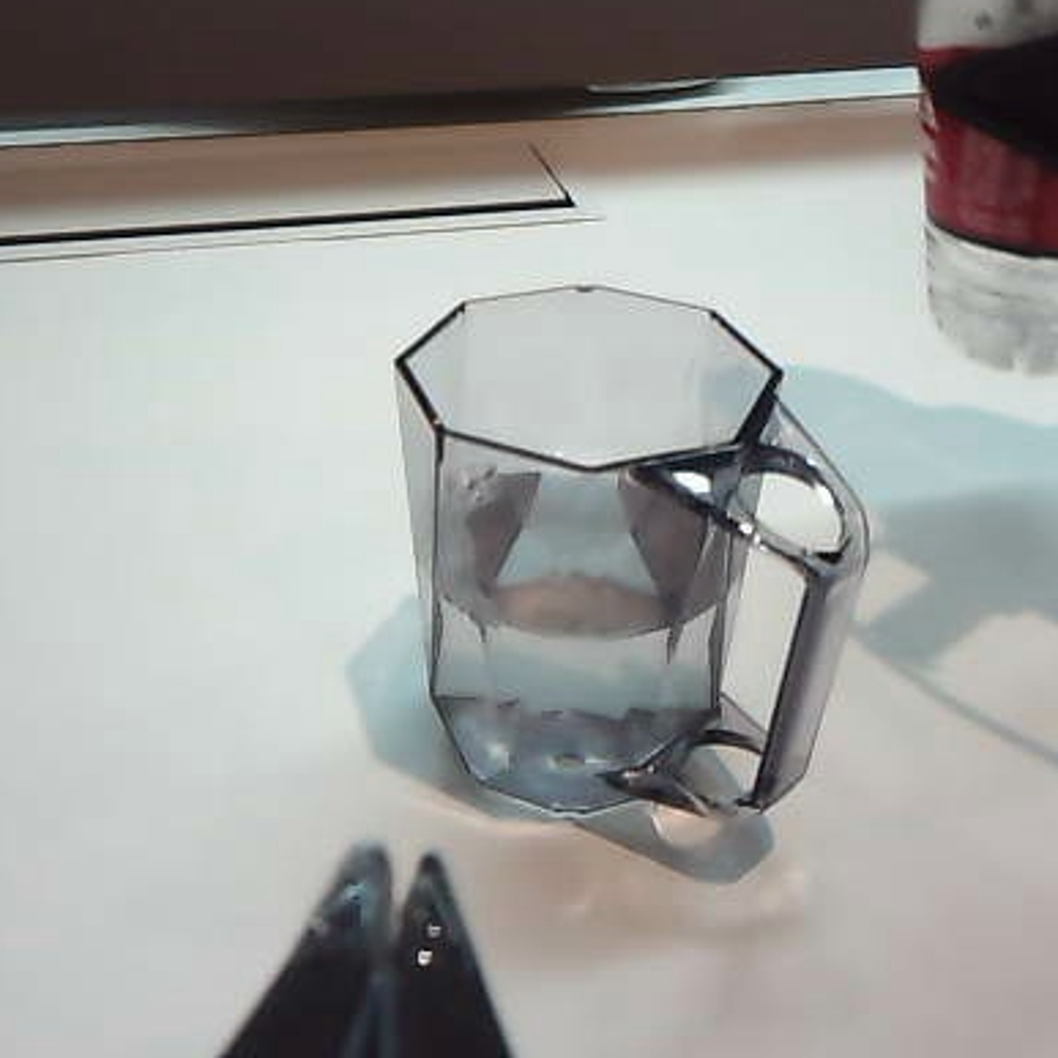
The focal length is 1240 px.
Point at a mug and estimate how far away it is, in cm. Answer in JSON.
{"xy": [591, 553], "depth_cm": 25.4}
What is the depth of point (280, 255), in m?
0.583
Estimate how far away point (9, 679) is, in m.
0.339
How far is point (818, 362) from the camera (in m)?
0.496
